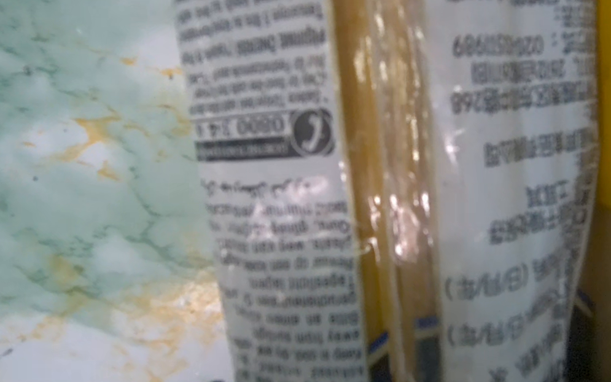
Q: Would point (x=561, y=61) be more than 9 centimeters from the camera in this shot?
A: no
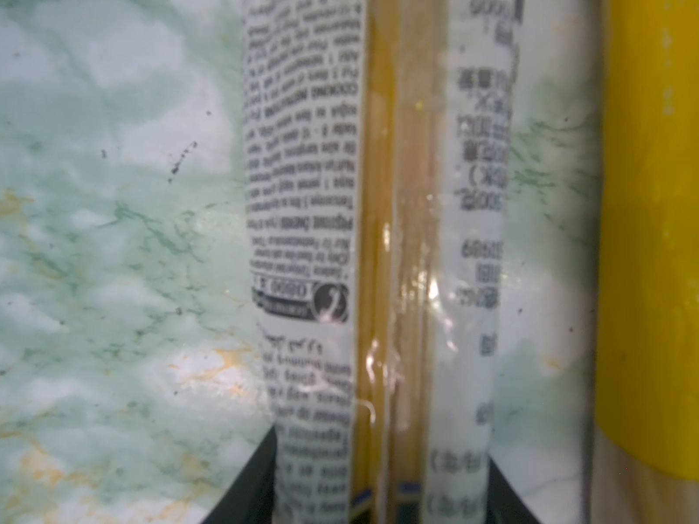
Q: Would point (x=37, y=39) be more than 20 centimeters from the camera in this shot?
A: no
